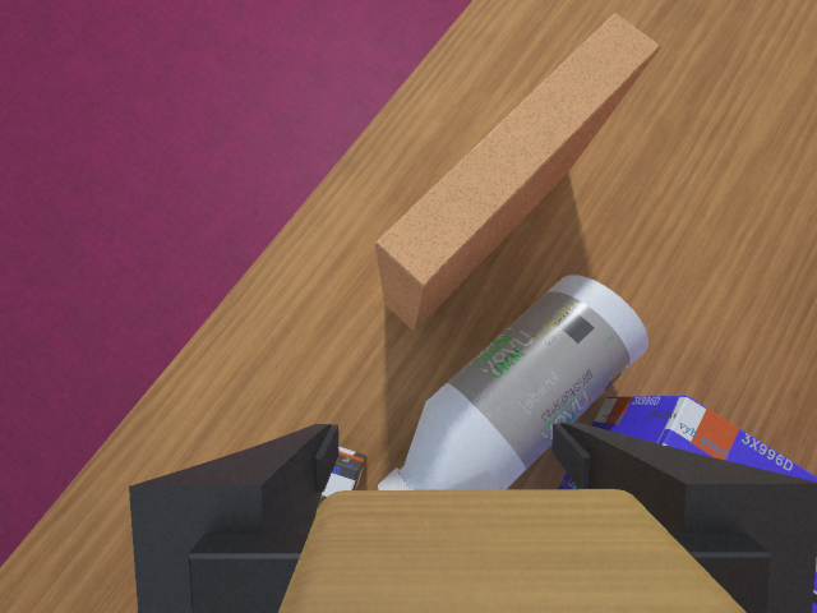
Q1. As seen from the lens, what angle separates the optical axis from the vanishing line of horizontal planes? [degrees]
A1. 77 deg

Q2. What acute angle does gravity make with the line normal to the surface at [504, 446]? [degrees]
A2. 17 deg

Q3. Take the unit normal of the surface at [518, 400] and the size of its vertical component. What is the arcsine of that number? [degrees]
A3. 86 deg

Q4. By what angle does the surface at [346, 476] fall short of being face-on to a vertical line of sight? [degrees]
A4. 1 deg

